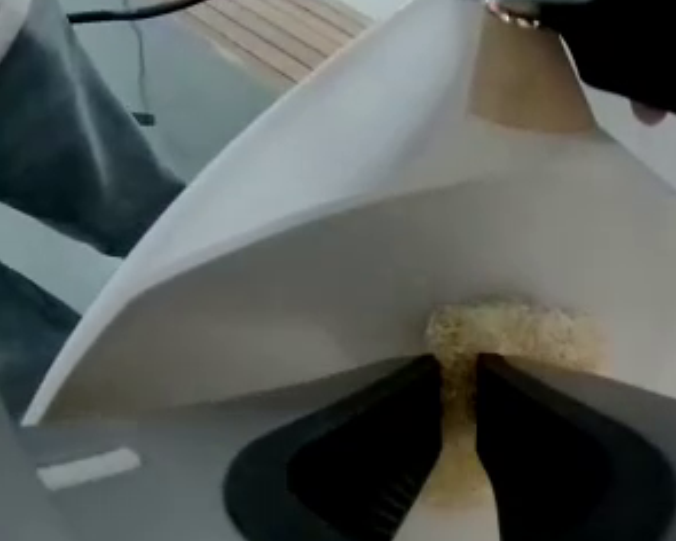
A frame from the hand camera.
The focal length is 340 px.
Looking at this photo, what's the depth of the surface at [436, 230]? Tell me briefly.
Measured from the camera, the surface at [436, 230] is 9.1 centimeters away.
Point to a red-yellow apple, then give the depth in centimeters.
I'd need a view that shows the red-yellow apple, and this one doesn't.
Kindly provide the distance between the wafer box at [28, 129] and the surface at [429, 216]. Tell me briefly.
I can't see the wafer box here.
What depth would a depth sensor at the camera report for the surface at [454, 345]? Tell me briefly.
The surface at [454, 345] has a depth from the camera of 11.4 centimeters.
